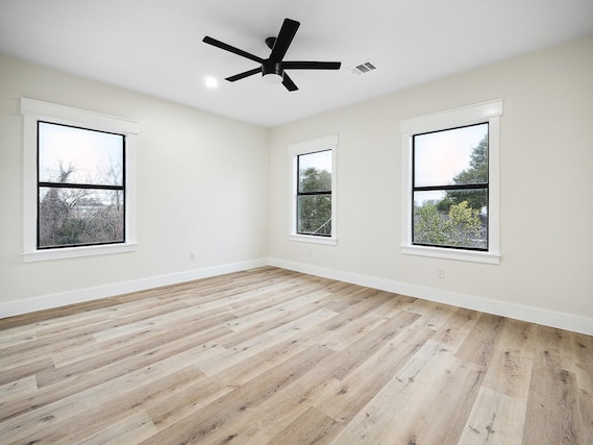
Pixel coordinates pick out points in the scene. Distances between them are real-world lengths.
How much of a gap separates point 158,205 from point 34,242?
54.6 inches

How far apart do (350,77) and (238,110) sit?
6.45ft

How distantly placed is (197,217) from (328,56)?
9.75ft

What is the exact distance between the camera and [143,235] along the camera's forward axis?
4063 millimetres

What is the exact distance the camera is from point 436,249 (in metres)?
3.55

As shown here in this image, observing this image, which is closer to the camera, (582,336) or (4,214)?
(582,336)

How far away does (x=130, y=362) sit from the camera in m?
2.21

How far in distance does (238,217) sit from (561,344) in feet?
14.5

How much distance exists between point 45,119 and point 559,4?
193 inches

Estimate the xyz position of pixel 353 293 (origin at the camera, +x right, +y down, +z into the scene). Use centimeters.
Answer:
(77, 95, 392)

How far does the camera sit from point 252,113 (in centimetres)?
475

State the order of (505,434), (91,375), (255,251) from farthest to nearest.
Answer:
(255,251) → (91,375) → (505,434)

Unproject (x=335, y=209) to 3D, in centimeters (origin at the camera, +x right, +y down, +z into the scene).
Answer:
(61, -20, 464)

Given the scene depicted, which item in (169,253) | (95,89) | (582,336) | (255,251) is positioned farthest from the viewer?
(255,251)

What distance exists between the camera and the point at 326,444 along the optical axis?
1426 mm

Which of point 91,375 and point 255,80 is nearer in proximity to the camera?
point 91,375

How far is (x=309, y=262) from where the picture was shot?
5.08m

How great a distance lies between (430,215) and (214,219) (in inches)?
129

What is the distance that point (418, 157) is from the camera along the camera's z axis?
3.81 meters

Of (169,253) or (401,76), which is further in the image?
(169,253)

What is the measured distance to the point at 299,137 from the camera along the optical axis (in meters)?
5.16

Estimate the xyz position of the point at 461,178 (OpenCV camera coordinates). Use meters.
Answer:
(1.95, -0.52, 3.45)

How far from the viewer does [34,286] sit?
324 centimetres
